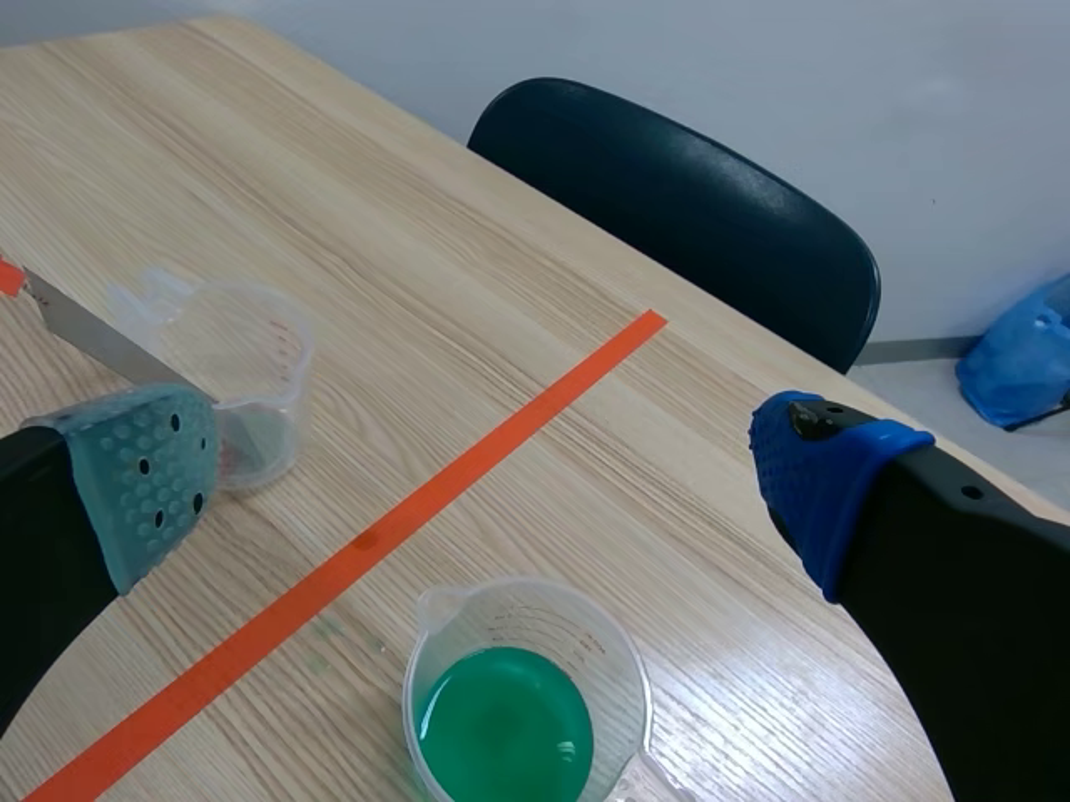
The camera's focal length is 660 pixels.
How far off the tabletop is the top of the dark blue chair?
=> 6.9 cm.
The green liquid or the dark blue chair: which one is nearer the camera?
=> The green liquid.
